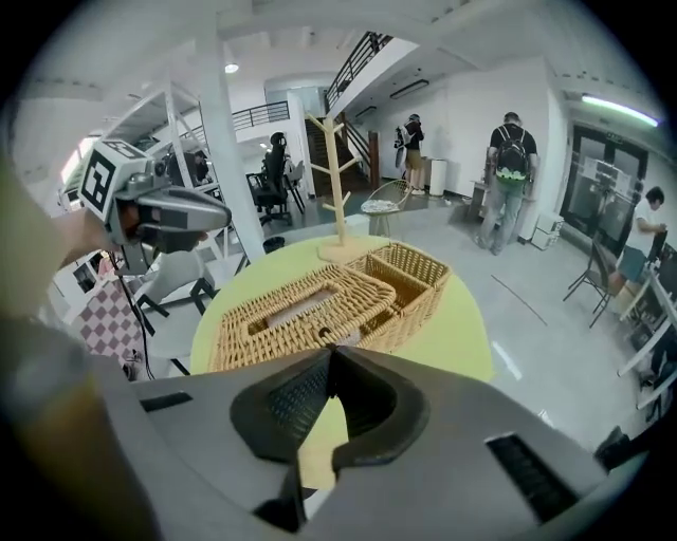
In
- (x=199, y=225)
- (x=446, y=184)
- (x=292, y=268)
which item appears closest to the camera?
(x=199, y=225)

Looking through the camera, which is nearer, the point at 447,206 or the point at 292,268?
the point at 292,268

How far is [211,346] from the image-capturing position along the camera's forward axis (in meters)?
0.250

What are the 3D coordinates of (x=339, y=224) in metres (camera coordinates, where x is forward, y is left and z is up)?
(0.429, -0.005, 0.119)

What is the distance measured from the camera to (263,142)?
4.860 metres

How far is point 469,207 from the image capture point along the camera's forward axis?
7.263ft

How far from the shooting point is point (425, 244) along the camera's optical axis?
72.18 inches

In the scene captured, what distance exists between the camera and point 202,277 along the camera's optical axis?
2.022 feet

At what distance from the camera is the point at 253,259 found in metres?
1.755

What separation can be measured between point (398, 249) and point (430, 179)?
150.07 inches

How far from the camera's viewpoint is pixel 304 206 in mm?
2587

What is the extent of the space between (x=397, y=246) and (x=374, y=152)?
372.5 centimetres

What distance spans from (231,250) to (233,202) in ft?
2.337

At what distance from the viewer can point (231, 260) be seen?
1678 mm

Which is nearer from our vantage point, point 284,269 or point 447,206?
point 284,269

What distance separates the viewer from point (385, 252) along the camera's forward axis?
29.1 centimetres

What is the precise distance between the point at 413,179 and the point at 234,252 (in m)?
3.422

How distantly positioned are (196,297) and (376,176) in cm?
385.8

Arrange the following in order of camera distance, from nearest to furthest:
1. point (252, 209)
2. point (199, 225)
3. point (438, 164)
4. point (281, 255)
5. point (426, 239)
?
point (199, 225) → point (281, 255) → point (252, 209) → point (426, 239) → point (438, 164)

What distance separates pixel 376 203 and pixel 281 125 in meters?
5.915

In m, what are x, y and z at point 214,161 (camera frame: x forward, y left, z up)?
(1.099, 1.148, 0.996)

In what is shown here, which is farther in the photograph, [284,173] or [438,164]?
[438,164]

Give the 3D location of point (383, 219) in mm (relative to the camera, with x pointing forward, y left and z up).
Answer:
(1904, -579, 606)
